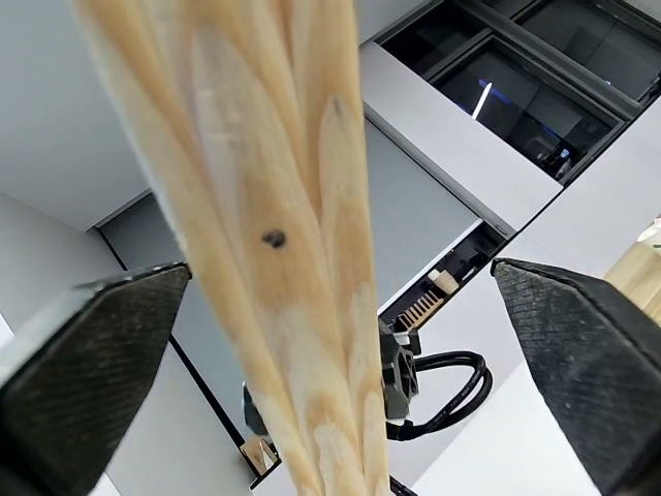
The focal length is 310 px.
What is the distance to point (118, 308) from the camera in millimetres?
66

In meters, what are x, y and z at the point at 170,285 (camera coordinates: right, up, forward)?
(-0.045, -0.008, 0.084)

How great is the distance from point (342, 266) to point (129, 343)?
5.0 cm

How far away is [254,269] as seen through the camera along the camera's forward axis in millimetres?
74

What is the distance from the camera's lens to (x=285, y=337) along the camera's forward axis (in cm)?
7.9

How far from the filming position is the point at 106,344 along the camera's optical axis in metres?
0.063

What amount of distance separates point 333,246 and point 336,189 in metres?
0.014

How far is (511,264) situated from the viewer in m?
0.091

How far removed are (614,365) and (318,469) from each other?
0.283 feet

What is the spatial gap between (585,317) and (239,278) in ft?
0.244

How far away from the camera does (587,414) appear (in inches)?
2.41

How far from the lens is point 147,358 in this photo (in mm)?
75

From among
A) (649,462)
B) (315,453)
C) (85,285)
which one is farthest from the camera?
(315,453)

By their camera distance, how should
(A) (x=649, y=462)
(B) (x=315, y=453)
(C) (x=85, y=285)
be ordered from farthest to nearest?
(B) (x=315, y=453) > (C) (x=85, y=285) > (A) (x=649, y=462)

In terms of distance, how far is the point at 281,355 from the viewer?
0.082m

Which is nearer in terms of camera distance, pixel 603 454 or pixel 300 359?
pixel 603 454

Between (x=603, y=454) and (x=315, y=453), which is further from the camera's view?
(x=315, y=453)

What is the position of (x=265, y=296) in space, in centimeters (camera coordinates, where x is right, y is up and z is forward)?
(-1.7, -1.0, 7.6)

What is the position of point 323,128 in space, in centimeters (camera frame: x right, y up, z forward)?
(-0.3, 2.6, 6.3)

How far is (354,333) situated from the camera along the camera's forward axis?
8.2 centimetres

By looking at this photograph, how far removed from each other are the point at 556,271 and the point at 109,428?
10.1 cm

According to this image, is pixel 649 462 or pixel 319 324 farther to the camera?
pixel 319 324

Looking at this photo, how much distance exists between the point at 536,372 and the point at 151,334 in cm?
9.6
